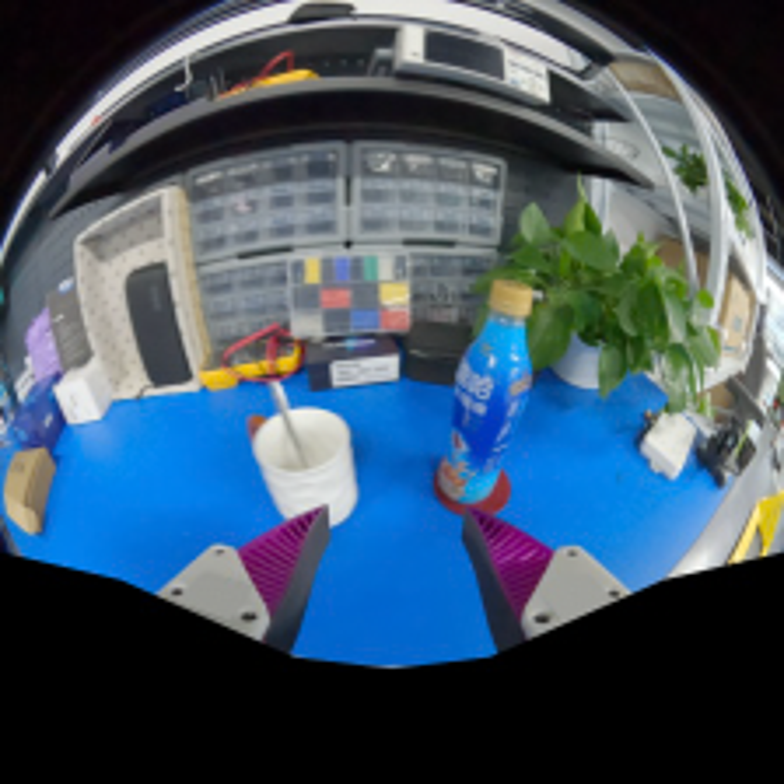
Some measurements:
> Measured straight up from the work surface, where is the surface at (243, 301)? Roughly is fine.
0.11 meters
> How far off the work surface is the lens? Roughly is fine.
0.28 meters
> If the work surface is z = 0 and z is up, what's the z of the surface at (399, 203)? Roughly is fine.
0.26 meters
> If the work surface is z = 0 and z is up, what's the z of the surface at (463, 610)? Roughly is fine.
0.00 meters
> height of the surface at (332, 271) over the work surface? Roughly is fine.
0.16 meters
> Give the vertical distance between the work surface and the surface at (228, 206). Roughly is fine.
0.29 meters
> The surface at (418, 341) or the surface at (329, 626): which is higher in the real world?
The surface at (418, 341)
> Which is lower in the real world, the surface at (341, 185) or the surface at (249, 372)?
The surface at (249, 372)
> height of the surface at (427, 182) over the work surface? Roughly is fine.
0.31 meters
